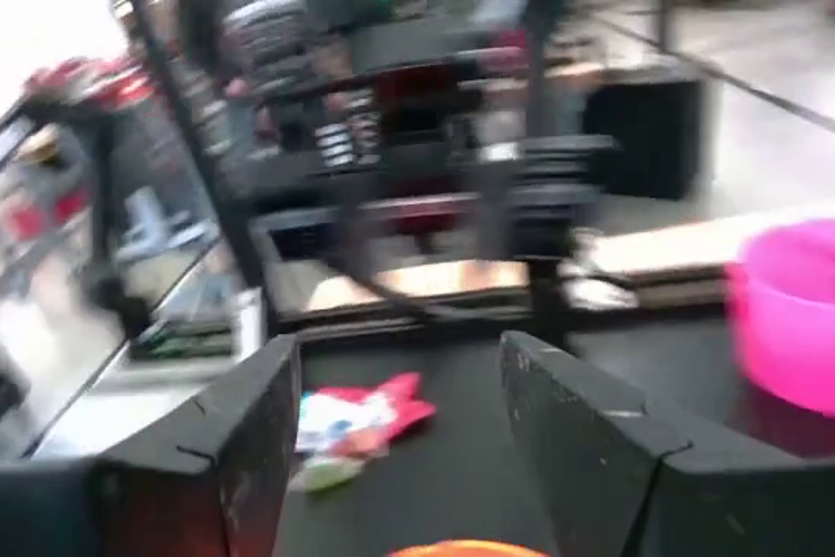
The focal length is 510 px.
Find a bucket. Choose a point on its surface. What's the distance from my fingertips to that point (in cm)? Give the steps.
Where the fingertips would meet: at (400, 363), depth ≈ 10.9 cm
Bucket: at (787, 276), depth ≈ 46.5 cm
Forward = object depth − fingertip depth = 46.5 − 10.9 = 35.6 cm
Right of the fingertips ≈ 39.5 cm
Down from the fingertips ≈ -1.9 cm
Total distance = √(forward² + right² + down²) = √(35.6² + 39.5² + (-1.9)²) = 53.2 cm
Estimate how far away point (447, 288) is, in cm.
71.7
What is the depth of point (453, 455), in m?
0.483
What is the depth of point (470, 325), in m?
0.626
